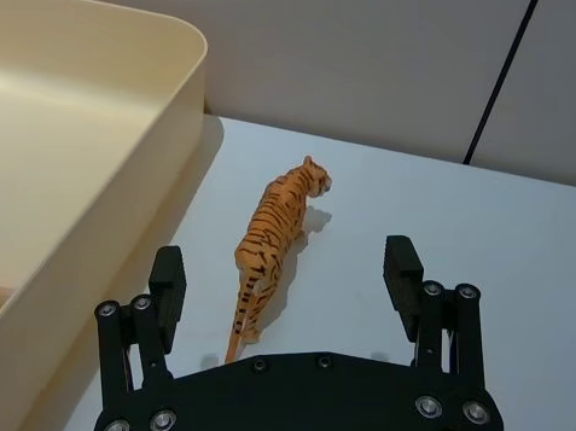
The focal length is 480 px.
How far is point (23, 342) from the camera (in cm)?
18.0
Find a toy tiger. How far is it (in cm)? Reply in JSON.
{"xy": [273, 233], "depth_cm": 23.7}
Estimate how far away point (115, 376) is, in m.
0.130
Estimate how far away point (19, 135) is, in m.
0.348
